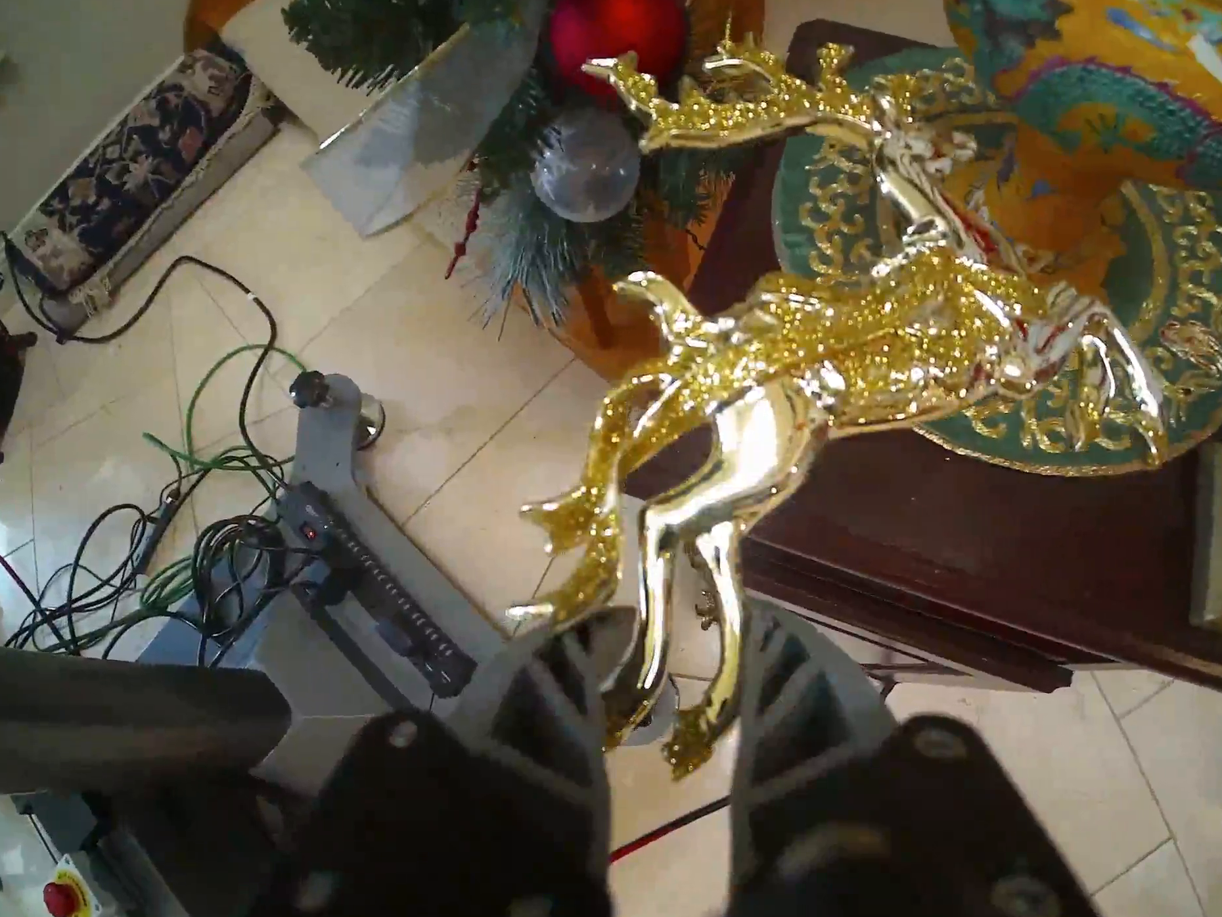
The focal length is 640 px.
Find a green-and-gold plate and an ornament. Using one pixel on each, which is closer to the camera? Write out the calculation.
Green-and-gold plate: at (1184, 281), depth ≈ 28.8 cm
Ornament: at (589, 158), depth ≈ 42.4 cm
Comparison: 28.8 < 42.4
Answer: green-and-gold plate
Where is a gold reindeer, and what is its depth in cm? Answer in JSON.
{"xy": [945, 326], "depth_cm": 11.5}
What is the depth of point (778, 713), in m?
0.086
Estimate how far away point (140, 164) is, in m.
1.194
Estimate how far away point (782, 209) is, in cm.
31.3
